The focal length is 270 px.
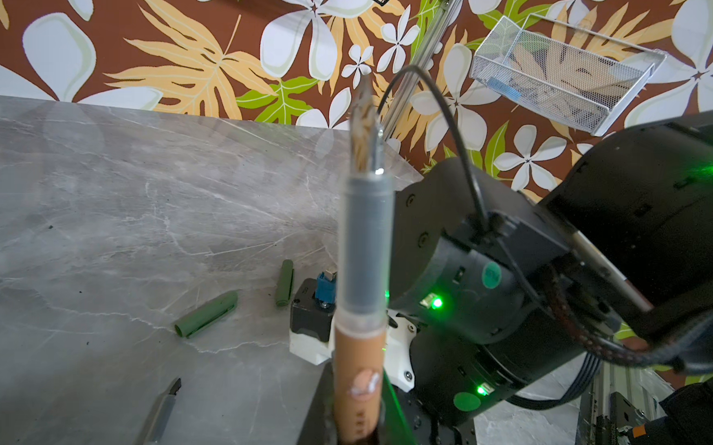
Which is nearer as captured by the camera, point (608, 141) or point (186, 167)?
point (608, 141)

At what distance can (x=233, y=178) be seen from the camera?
413 mm

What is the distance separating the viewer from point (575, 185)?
0.468ft

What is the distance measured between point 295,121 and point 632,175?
625mm

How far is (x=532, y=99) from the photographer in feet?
1.874

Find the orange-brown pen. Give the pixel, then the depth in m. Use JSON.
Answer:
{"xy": [360, 364], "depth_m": 0.059}

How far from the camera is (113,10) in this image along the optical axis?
348mm

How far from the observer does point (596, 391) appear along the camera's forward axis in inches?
17.47

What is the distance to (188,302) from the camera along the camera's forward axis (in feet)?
0.846

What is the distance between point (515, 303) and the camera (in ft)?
0.384

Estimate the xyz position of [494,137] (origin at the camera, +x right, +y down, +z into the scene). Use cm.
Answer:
(34.7, -20.0, 69.8)

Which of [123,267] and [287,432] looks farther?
[123,267]

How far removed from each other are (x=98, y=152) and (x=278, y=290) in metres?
0.279

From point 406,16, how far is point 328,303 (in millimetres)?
713

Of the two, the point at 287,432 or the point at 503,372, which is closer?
the point at 503,372

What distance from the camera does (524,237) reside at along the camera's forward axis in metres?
0.104

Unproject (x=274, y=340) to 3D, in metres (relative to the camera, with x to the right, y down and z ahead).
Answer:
(-0.081, 0.110, 0.270)

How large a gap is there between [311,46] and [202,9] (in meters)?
0.207
